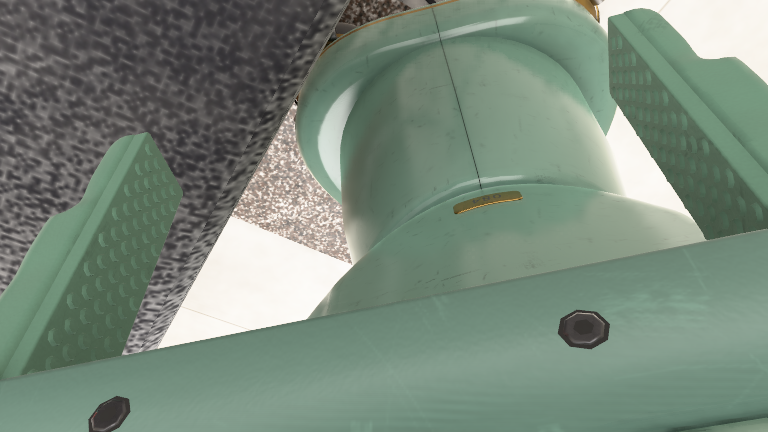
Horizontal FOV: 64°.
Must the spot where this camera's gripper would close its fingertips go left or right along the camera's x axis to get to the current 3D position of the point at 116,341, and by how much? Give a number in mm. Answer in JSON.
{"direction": "left", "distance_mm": 51}

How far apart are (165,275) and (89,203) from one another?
0.291 metres

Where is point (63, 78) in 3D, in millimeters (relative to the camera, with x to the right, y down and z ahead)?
(-164, -70, 314)

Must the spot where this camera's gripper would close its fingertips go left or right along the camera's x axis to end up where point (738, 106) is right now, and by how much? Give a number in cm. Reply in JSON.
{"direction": "right", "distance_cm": 5.9}

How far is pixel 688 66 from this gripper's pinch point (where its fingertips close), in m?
0.069

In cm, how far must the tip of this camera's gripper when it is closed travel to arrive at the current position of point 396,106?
58.1

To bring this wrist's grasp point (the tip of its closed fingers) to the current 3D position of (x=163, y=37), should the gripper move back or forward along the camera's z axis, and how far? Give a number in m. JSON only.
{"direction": "forward", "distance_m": 0.152}

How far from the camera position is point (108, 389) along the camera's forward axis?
69 mm

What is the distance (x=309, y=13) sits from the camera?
30.0 centimetres

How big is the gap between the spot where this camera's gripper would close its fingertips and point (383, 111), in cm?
59.6

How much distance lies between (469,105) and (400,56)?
0.176 m

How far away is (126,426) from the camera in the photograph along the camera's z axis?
64 mm

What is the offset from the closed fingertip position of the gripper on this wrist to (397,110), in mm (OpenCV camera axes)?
(18, -97, 564)

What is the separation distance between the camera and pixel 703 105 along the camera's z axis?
10.3 cm

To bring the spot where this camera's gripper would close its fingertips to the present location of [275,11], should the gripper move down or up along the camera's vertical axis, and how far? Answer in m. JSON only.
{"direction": "up", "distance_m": 0.073}

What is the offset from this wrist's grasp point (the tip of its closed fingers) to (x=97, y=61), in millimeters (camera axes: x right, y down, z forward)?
(-142, -52, 159)

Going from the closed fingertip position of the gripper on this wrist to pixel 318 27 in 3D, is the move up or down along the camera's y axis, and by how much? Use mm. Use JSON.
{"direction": "up", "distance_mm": 70}

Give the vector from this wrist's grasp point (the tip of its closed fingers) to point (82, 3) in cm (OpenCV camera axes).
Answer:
(-14.1, -7.5, 14.0)

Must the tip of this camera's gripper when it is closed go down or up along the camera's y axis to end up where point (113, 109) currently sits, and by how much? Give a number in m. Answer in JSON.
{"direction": "up", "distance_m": 0.031}

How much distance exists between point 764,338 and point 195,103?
310 mm
